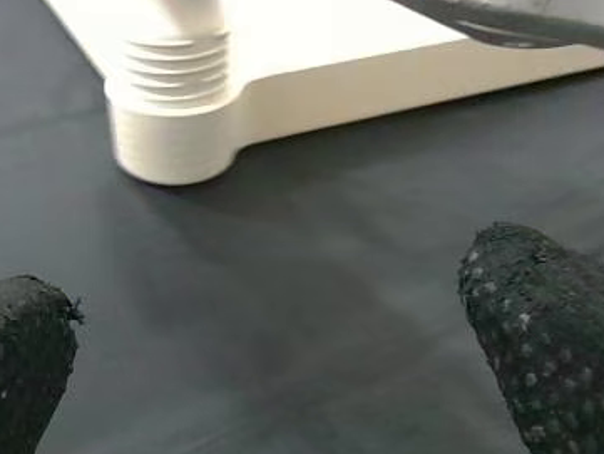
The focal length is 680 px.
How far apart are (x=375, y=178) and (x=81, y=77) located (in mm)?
170

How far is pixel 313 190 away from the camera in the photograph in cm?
29.0

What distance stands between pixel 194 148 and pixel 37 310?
0.188m

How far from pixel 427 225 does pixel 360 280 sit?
0.153ft

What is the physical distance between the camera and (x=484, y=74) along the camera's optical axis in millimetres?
347

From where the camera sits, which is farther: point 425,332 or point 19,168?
point 19,168

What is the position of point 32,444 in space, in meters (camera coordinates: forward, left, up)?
(0.083, 0.035, -0.028)

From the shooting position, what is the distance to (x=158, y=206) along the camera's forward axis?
10.61 inches

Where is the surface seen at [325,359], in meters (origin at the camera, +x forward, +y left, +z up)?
(0.215, -0.007, -0.042)

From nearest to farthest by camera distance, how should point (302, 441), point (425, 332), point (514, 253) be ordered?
1. point (514, 253)
2. point (302, 441)
3. point (425, 332)

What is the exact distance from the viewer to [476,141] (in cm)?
33.6

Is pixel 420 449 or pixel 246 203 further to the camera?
pixel 246 203

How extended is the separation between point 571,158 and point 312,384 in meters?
0.193

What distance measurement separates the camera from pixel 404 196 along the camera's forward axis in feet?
0.961

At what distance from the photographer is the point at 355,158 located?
1.025 ft

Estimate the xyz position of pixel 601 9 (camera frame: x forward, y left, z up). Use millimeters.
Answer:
(116, -48, 35)

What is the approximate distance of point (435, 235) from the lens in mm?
274

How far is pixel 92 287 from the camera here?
22.9 cm

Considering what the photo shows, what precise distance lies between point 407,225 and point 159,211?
3.90 inches

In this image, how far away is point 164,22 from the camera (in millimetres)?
246

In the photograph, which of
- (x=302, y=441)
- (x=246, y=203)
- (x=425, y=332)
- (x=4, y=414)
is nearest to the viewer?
(x=4, y=414)

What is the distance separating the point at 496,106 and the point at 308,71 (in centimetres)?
12.4
